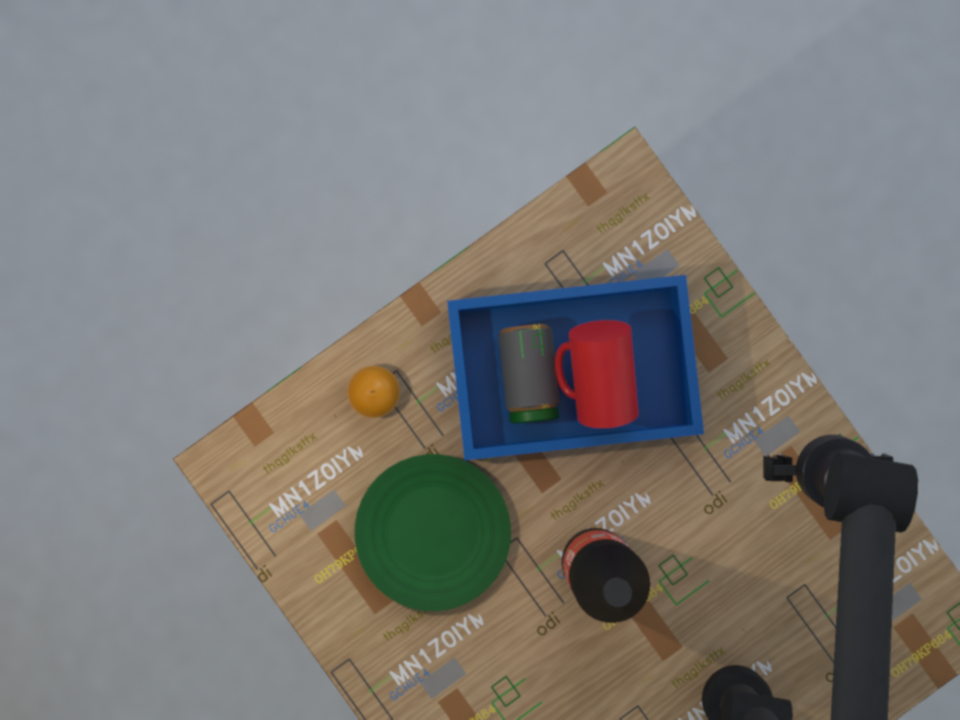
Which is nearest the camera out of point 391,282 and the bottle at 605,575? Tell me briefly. Should be the bottle at 605,575.
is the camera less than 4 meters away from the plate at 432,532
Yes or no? Yes
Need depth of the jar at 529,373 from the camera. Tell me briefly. 1.85 meters from the camera.
